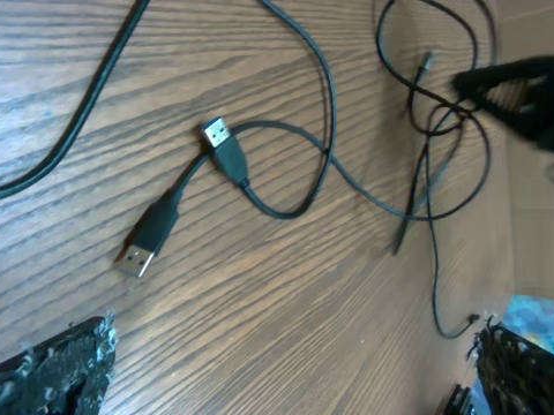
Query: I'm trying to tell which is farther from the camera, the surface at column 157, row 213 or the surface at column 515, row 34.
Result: The surface at column 515, row 34.
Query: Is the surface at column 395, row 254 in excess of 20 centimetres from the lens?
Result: Yep.
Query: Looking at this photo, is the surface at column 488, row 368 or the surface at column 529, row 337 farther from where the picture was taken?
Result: The surface at column 529, row 337.
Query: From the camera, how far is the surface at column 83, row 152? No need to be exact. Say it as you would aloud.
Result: Eighteen centimetres.
